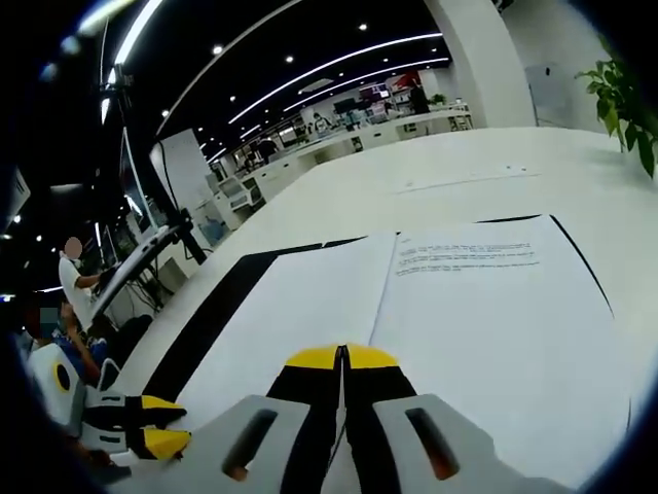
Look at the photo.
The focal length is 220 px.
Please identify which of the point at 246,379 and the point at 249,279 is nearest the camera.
the point at 246,379
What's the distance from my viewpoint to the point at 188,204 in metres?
3.57 m
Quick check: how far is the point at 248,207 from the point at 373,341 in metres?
3.23 m
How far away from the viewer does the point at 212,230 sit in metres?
3.41 m
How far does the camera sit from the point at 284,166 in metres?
2.44 m
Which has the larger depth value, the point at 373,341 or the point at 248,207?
the point at 248,207
